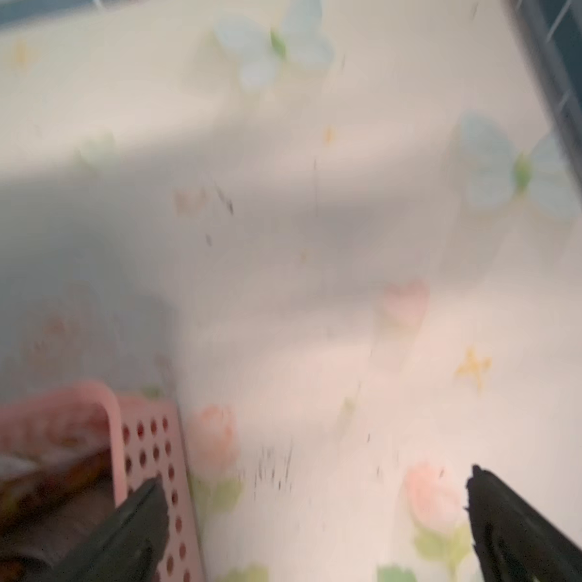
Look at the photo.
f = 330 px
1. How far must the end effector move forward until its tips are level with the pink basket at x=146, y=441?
Roughly 7.3 cm.
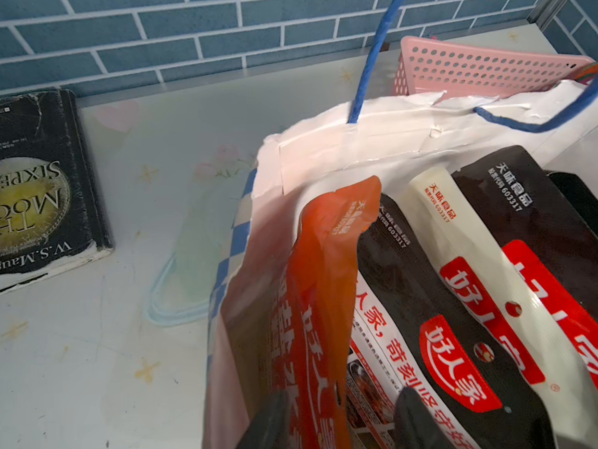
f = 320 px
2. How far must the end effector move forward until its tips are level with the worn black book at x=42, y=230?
Roughly 23.3 cm.
